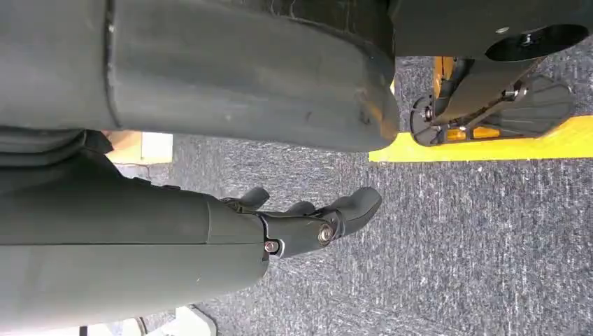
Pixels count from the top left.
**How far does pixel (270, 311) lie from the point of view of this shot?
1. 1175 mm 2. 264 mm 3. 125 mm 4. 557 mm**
4

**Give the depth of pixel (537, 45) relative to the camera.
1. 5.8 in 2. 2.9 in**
1

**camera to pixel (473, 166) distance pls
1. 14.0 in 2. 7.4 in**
1

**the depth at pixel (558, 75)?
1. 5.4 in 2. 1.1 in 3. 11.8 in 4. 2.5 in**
3

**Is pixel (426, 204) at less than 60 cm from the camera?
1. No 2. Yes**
2

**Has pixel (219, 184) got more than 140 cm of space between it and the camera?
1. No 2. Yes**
1

